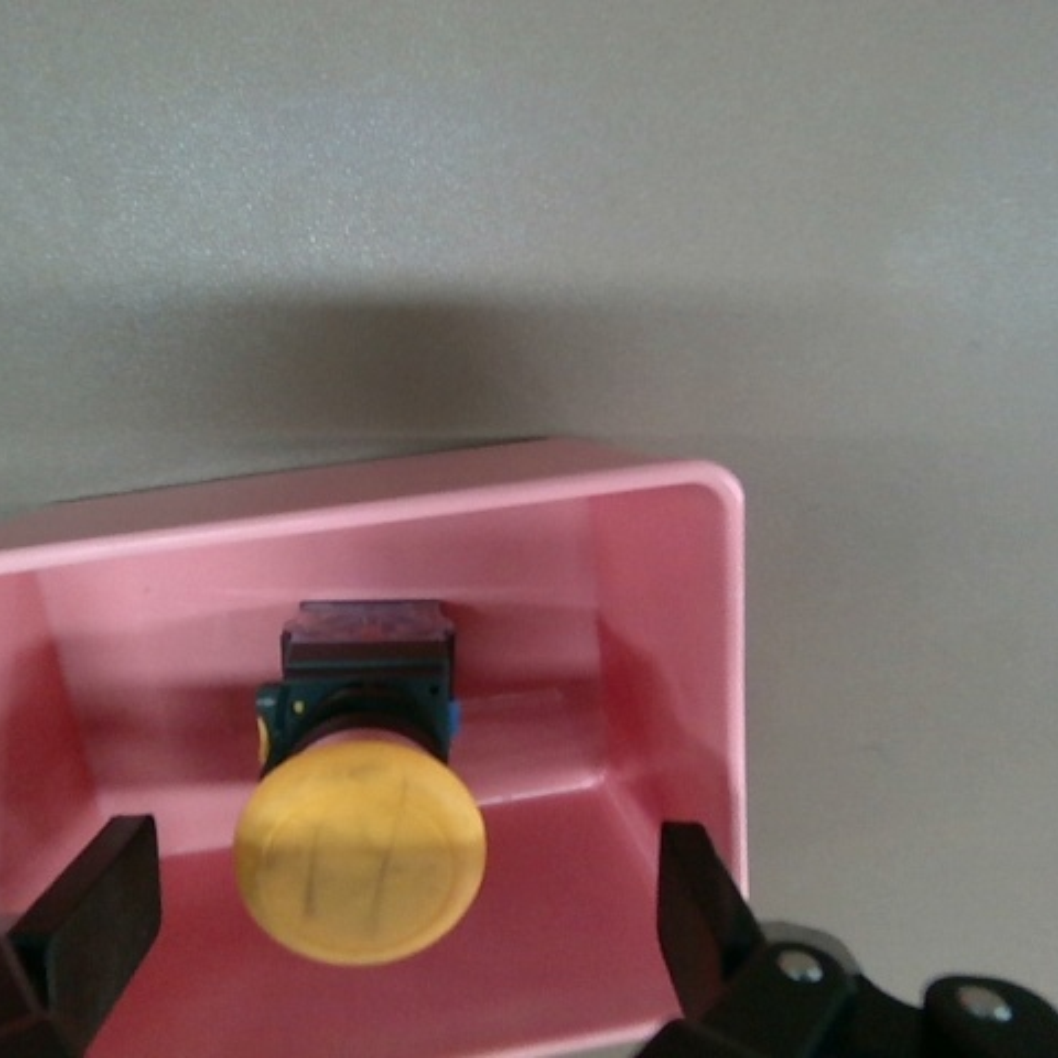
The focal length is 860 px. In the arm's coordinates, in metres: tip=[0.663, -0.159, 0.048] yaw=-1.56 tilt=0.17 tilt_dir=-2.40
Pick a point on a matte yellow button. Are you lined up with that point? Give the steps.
Matte yellow button: pixel (362, 838)
Going straight down, the gripper lands at: (416, 842)
Error right in the image: about -0.010 m
Error up in the image: about 0.023 m
Image right, in the arm's axes = (cos(yaw), sin(yaw)) = (cos(-1.56), sin(-1.56)) = (0.011, -1.000)
Image up, in the arm's axes = (-sin(yaw), cos(yaw)) = (1.000, 0.011)
Move = error right * image right + error up * image up = -0.010 * (0.011, -1.000) + 0.023 * (1.000, 0.011) = (0.023, 0.010) m
New position = tip + move = (0.663, -0.159) + (0.023, 0.010) = (0.686, -0.149) m
Length of the move = sqrt(0.023^2 + 0.010^2) = 0.025 m
Lined up (within 0.02 m)? 0.025 >= 0.02, so no
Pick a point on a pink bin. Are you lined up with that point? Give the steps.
Pink bin: pixel (18, 684)
Going straight down, the gripper lands at: (416, 842)
Error right in the image: about -0.080 m
Error up in the image: about 0.026 m
Image right, in the arm's axes = (cos(yaw), sin(yaw)) = (cos(-1.56), sin(-1.56)) = (0.011, -1.000)
Image up, in the arm's axes = (-sin(yaw), cos(yaw)) = (1.000, 0.011)
Move = error right * image right + error up * image up = -0.080 * (0.011, -1.000) + 0.026 * (1.000, 0.011) = (0.025, 0.080) m
New position = tip + move = (0.663, -0.159) + (0.025, 0.080) = (0.688, -0.079) m
Length of the move = sqrt(0.025^2 + 0.080^2) = 0.084 m
Lined up (within 0.02 m)? 0.084 >= 0.02, so no
